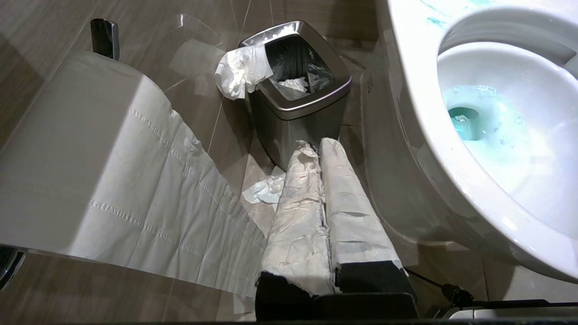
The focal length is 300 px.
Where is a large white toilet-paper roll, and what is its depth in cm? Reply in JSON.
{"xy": [90, 158], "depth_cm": 14.3}
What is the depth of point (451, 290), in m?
0.559
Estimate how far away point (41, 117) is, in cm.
14.1
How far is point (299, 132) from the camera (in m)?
0.627
